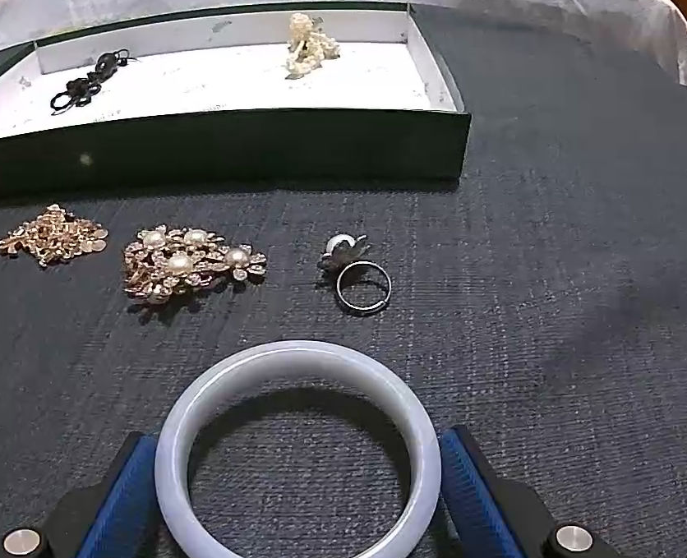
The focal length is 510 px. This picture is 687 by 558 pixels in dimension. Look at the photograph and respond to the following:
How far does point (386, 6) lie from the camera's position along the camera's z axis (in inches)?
14.08

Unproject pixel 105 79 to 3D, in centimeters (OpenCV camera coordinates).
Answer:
(-18.2, -16.0, 34.2)

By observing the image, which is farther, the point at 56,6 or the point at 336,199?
the point at 56,6

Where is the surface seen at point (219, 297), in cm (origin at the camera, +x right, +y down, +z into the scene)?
(-4.4, 0.7, 17.6)

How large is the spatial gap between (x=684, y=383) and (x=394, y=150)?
6.03 inches

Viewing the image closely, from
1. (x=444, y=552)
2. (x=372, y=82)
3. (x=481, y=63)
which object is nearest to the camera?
(x=444, y=552)

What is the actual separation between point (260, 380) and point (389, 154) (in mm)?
130

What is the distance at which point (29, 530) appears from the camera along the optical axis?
6.6 centimetres

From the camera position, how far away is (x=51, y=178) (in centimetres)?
22.3

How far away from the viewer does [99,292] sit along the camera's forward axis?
17.8 cm

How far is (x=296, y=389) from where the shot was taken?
14.8 centimetres

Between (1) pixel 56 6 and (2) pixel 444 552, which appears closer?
(2) pixel 444 552

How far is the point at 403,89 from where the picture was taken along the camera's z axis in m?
0.305

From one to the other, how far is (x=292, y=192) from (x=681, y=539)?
0.202 meters

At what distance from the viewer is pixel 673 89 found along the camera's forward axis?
0.383 metres

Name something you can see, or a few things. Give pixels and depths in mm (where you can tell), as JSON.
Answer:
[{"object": "white floor", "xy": [203, 84], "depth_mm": 319}, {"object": "pearl", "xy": [353, 268], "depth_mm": 185}, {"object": "pale white-blue stone bangle", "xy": [296, 470]}]

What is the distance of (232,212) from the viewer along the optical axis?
0.697 ft
